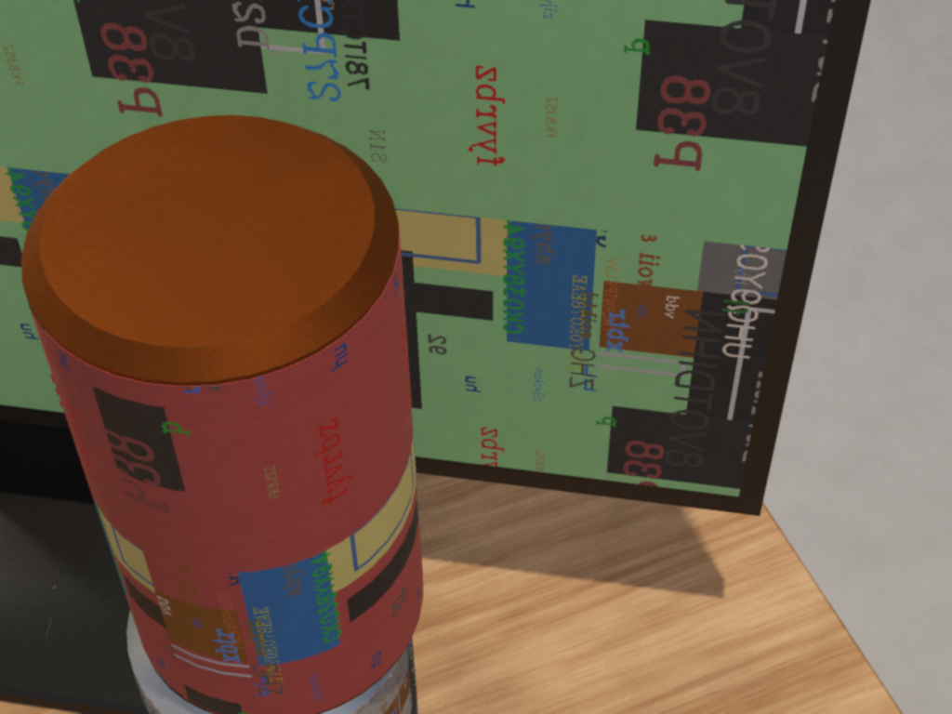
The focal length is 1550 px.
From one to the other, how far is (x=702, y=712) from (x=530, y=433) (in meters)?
0.136

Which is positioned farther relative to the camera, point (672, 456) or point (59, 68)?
point (672, 456)

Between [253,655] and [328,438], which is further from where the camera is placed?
[253,655]

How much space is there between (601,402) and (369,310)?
28.0 centimetres

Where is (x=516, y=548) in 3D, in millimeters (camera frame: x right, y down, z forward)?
(17, 80, 649)

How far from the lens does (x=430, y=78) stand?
44.0 cm

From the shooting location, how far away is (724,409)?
52.7 centimetres

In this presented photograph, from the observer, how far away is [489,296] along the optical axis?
504 mm

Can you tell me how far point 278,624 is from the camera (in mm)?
307

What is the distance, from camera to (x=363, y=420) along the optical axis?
27.8 centimetres

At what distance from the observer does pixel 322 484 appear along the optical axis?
0.281 m

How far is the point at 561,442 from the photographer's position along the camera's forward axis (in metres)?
0.555

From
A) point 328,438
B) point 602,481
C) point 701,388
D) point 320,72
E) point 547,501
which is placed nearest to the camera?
point 328,438

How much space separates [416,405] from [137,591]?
245mm

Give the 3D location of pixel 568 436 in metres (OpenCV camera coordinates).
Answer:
(0.033, 0.028, 0.552)

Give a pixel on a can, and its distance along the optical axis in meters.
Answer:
(240, 403), 0.256 meters

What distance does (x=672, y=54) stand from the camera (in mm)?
420

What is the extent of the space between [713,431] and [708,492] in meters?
0.035
